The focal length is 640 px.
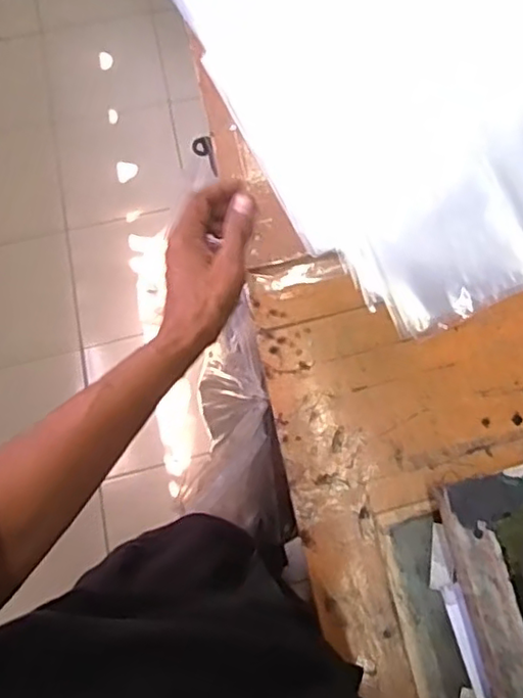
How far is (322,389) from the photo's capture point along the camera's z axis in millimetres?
651

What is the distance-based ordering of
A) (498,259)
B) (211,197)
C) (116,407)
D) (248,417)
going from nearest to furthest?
(116,407) → (211,197) → (498,259) → (248,417)

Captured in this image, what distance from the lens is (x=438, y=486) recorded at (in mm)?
613

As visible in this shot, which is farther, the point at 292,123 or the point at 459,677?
the point at 292,123

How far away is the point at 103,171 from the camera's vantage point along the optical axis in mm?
1560

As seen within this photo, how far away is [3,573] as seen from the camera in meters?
0.44

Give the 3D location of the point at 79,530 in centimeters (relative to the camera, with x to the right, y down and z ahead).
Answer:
(-33.7, 33.6, 134.4)

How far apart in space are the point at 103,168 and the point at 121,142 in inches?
3.05

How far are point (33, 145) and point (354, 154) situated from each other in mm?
1125

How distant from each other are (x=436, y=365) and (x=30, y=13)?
5.069ft

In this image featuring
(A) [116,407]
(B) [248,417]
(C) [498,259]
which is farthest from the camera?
(B) [248,417]

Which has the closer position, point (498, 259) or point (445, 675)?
point (445, 675)

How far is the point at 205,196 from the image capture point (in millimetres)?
538

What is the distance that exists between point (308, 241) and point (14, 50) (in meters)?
1.33

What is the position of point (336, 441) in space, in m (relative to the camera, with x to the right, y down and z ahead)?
(0.078, 0.087, 0.639)

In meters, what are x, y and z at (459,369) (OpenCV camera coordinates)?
(0.203, 0.018, 0.636)

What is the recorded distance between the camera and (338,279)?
0.68 metres

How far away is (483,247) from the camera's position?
2.152 ft

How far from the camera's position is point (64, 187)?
1.54 m

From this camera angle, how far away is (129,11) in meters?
1.63

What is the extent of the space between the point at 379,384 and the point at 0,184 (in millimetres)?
1211

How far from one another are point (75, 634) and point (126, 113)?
1.50 meters
